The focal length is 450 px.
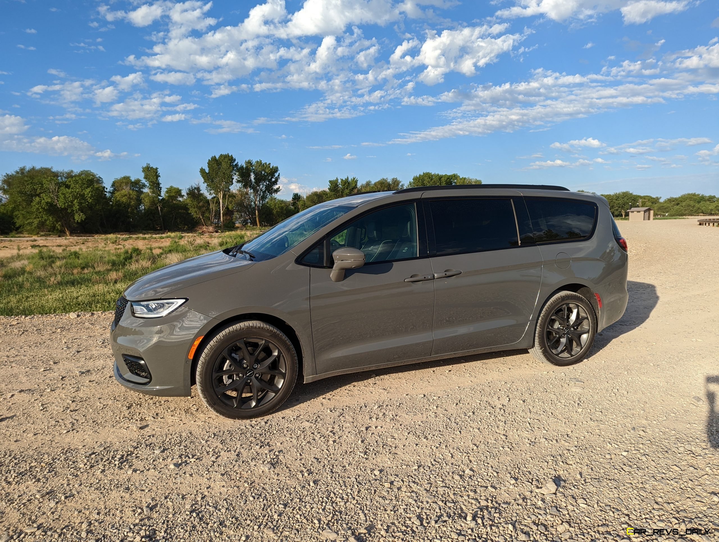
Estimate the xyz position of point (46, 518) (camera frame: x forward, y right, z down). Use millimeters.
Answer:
(2559, -1776, 1404)

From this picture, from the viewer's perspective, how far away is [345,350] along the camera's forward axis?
13.0ft

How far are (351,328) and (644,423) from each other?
2.42m

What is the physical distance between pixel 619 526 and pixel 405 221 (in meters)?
2.77

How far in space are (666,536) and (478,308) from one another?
2.35 metres

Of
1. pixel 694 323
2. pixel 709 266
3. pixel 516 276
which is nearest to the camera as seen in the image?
pixel 516 276

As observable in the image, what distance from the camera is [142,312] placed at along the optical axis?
366 centimetres

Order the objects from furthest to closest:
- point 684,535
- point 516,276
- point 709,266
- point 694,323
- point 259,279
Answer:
point 709,266 → point 694,323 → point 516,276 → point 259,279 → point 684,535

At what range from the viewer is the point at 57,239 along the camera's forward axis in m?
47.7

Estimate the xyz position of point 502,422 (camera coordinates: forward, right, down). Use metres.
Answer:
(3.60, 1.15, 1.21)

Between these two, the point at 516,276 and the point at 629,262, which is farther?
the point at 629,262

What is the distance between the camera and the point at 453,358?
192 inches

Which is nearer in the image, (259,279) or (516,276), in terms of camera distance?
(259,279)

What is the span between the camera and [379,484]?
282cm

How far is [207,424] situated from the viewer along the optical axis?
3.68 meters

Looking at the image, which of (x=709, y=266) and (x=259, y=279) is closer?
(x=259, y=279)

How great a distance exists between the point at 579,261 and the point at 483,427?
7.82 feet

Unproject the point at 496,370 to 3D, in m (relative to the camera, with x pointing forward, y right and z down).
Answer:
(4.75, 1.44, 1.05)

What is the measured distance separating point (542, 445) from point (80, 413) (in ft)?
12.4

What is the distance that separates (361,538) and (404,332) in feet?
6.51

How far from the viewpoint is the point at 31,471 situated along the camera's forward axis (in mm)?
3031

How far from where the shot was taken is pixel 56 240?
4538 cm

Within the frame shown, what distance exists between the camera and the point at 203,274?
3.75 meters
